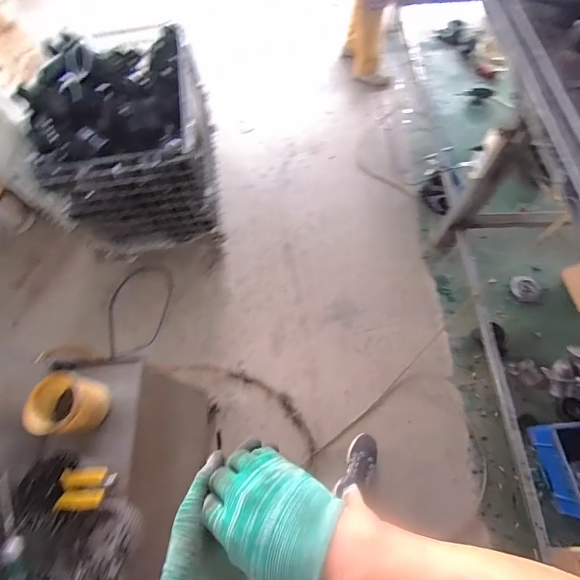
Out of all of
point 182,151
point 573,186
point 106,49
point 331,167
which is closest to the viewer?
point 573,186

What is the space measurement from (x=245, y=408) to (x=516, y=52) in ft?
5.047

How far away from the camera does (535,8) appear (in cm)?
107.6

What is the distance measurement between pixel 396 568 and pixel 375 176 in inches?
75.84

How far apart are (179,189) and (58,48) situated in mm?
747

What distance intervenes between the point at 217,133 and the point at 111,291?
41.54 inches

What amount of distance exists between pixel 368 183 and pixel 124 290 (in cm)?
146.0

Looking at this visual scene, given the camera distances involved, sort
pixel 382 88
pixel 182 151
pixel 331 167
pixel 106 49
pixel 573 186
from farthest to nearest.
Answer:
pixel 382 88 > pixel 331 167 > pixel 106 49 > pixel 182 151 > pixel 573 186

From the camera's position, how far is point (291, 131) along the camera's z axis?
2.044m

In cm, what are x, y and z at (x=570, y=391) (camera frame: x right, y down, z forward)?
(112.2, 40.7, 130.1)

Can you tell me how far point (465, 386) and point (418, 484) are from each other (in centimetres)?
44.2

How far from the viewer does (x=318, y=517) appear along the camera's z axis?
28.1 cm

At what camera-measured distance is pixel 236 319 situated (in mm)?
1500

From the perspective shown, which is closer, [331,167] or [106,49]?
[106,49]

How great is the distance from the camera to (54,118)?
122.5 centimetres

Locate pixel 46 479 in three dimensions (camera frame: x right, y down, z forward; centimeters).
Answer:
(-46.9, 36.4, 62.7)

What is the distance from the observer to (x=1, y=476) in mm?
603

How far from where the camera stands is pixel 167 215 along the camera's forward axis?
4.423ft

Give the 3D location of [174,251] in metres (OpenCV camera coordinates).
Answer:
(-0.583, -0.194, 1.647)

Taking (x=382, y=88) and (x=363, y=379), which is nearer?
(x=363, y=379)

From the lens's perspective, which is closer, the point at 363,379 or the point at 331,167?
the point at 363,379

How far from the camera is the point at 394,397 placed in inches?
53.73

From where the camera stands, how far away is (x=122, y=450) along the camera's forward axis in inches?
26.45
